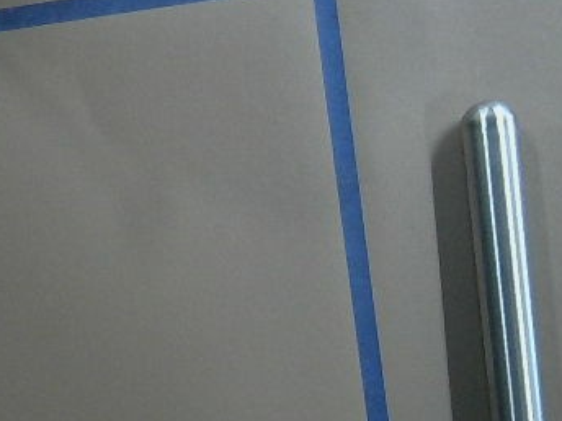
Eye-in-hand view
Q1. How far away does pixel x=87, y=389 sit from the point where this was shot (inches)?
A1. 13.8 inches.

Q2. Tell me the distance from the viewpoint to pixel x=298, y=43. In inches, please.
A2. 13.6 inches.

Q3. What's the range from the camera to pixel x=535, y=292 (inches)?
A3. 13.6 inches.

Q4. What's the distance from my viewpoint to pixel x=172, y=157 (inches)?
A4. 13.7 inches.

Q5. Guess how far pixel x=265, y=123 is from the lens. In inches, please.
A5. 13.7 inches.

